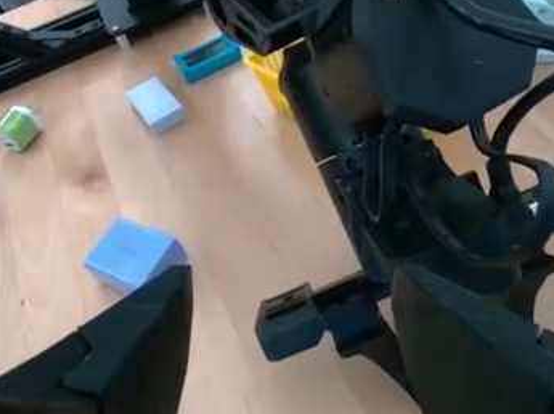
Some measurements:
right or left: gripper position relative to the blue plug block @ (135,251) in the photo?
a) right
b) left
Answer: a) right
On the screen, which way vertically is the pale blue block @ (158,106) from the blue plug block @ (135,251)? Up or down?
a) down
b) up
Answer: b) up
would moving the pale blue block @ (158,106) left put more distance between it and the gripper?
a) Yes
b) No
Answer: a) Yes
